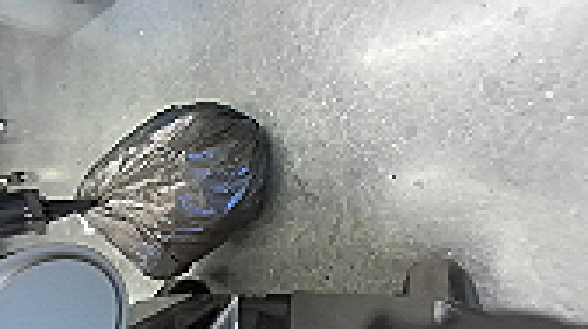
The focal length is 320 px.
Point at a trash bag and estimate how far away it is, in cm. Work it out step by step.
Position in the image: (187, 194)
Edges: (109, 241), (253, 123)
Size in the image = √((253 − 109)² + (241 − 123)²) = 186 px
Actual size ≈ 31.9 cm
Distance from the camera = focal length × actual size / size in the image = 320 × 31.9 / 186 = 54.9 cm
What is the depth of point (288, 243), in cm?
64.7
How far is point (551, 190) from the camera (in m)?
0.416
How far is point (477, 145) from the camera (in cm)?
46.2
